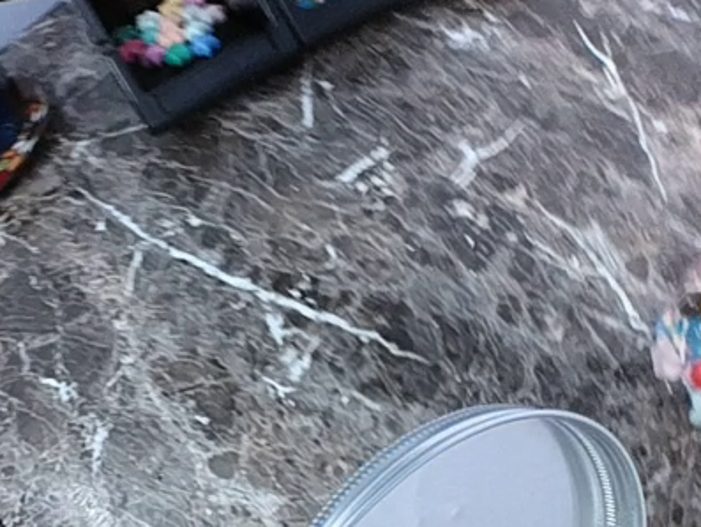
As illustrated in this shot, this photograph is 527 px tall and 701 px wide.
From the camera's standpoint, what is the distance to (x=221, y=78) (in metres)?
0.398

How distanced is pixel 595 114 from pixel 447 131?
10.6cm

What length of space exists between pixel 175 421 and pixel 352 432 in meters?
0.098

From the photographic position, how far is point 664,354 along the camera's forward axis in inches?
11.01

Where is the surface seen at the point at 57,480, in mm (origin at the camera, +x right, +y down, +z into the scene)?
(-168, 124, 304)

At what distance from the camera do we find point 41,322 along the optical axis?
359mm

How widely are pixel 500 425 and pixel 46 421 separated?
304 mm

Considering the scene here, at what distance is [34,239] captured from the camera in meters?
0.395

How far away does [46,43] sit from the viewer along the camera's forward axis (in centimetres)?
52.2

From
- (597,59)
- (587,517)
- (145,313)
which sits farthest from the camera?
(597,59)

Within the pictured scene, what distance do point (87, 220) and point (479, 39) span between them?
0.317 m

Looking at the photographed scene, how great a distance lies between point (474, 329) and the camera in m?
0.322

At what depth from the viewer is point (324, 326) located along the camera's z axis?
0.334 meters

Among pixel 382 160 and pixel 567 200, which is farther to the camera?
pixel 382 160

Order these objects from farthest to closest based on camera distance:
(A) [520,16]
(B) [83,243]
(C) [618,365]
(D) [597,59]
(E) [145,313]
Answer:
(A) [520,16] > (D) [597,59] > (B) [83,243] > (E) [145,313] > (C) [618,365]

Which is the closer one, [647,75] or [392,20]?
[647,75]

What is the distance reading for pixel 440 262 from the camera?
1.132 feet

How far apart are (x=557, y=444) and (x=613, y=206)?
26.7 centimetres

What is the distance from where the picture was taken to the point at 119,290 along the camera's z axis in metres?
0.363

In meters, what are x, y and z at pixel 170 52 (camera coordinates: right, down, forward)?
(-0.140, -0.171, 0.450)

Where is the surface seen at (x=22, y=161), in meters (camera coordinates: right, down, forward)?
(-0.258, -0.086, 0.428)

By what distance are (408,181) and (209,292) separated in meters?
0.141

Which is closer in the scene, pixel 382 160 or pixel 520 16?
pixel 382 160
